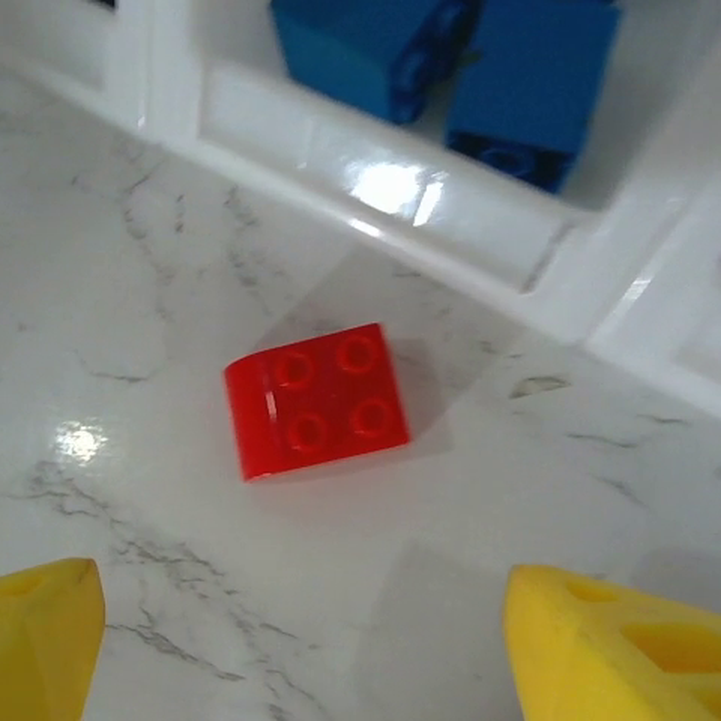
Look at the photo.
Prompt: Please work out how wide the small red square plastic brick is. Report lengths in cm. Roughly is fine.
Response: 3

Prompt: How much does the small red square plastic brick measure along its longest side? Report lengths in cm. Roughly is fine.
Response: 5

Prompt: Of the small red square plastic brick and the white marbled bench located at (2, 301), which one is farther from the camera?
Response: white marbled bench

Prompt: Tell me how far into the scene the white plastic three-compartment tray sits, measured from the camera. Report lengths in cm. Roughly is fine.
Response: 13

